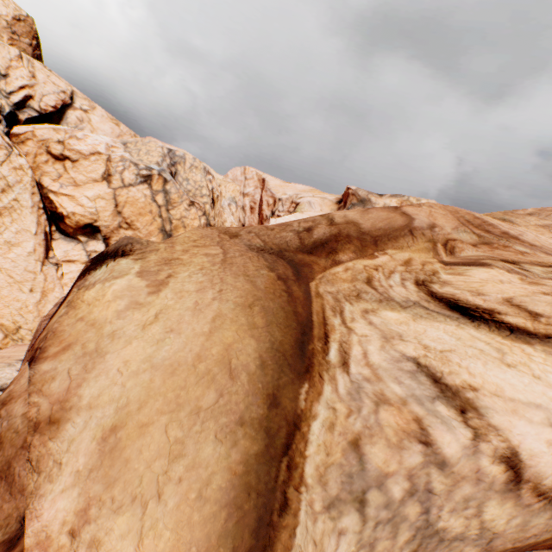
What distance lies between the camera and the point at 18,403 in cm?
479

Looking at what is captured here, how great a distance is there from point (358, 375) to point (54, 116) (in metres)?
36.3

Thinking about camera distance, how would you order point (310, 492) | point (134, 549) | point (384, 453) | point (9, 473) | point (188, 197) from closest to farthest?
point (134, 549)
point (310, 492)
point (384, 453)
point (9, 473)
point (188, 197)

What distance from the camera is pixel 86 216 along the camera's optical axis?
24828 mm

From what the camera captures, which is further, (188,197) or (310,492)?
(188,197)

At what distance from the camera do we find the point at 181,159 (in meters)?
33.4

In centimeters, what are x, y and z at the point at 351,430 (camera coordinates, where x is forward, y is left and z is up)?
(232, -63, -130)

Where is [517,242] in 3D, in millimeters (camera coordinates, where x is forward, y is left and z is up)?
(6523, -5698, 785)

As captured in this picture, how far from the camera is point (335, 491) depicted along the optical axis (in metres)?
2.01

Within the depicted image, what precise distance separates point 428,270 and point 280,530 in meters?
4.94

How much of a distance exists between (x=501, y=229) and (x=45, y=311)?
90.6 ft

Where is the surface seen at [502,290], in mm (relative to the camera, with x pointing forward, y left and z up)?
(4184, -3432, -216)

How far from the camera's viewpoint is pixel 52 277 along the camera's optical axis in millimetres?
22266

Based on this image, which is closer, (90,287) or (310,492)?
(310,492)

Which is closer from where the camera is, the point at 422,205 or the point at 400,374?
the point at 400,374

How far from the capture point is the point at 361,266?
5.20 meters

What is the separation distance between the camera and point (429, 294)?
459 centimetres

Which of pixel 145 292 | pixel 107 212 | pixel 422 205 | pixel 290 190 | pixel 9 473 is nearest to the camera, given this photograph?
pixel 145 292

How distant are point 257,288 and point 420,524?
2.60 metres

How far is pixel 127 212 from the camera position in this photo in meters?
27.5

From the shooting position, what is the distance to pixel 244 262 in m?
4.07

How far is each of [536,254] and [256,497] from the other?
7226mm

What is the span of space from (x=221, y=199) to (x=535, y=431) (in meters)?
42.2
